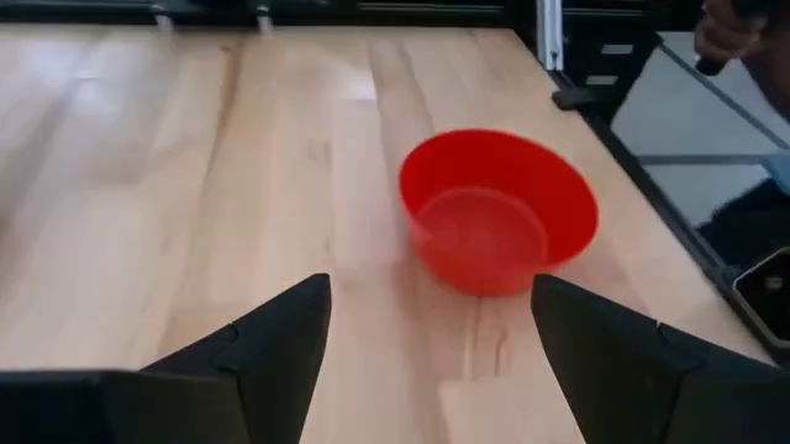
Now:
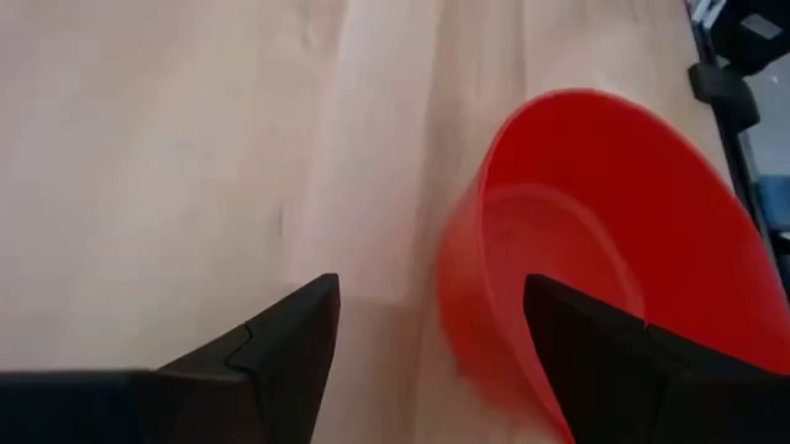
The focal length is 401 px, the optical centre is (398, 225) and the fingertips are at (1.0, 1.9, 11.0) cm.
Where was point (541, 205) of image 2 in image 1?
[466, 198]
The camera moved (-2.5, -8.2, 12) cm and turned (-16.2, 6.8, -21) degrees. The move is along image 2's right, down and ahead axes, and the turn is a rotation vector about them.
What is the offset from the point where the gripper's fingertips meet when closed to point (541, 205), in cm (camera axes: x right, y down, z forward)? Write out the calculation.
In image 1: (466, 198)
Lens distortion: small
Corrected for the turn = (466, 198) rotated by (16.2, -6.8, 21) degrees = (447, 102)
Disparity in y = 102 - 205 = -103 px
Pixels from centre = 102 - 225 = -123 px
Depth = (focal length · move down - pixels from centre · move ahead) / disparity = (401 · (-8.2) - (-123) · 12) / (-103) = (-3288.2 - (-1476)) / (-103) = -1812.2 / (-103) = 17.6 cm
Right of the camera = (x - centre x) · depth / focal length = (541 - 398) · 17.6 / 401 = 6.3 cm
Down from the camera = (y - centre y) · depth / focal length = (205 - 225) · 17.6 / 401 = -0.9 cm
Offset = (right, down, depth) - fingertips = (6.3, -0.9, 17.6) - (1.0, 1.9, 11.0) = (5.3, -2.8, 6.6) cm
Between the fingers? no
